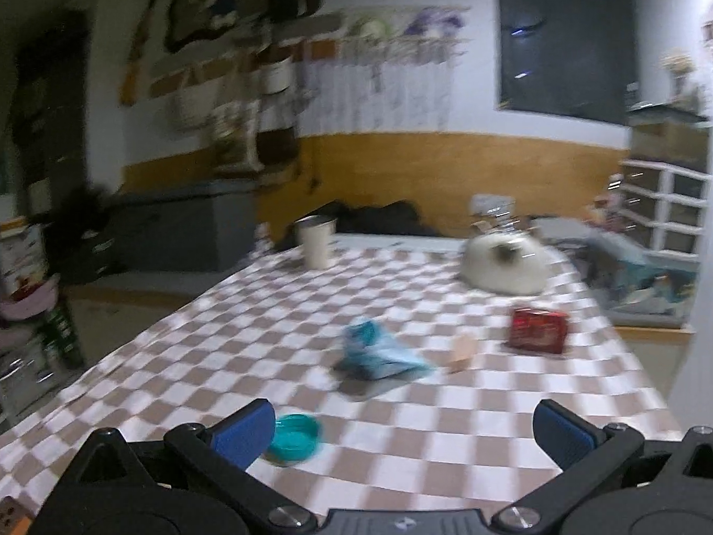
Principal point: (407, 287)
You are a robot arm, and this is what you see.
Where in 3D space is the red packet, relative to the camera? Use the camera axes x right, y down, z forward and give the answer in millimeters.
(175, 25, 486)
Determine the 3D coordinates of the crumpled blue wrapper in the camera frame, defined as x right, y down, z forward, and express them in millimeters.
(-28, 47, 404)
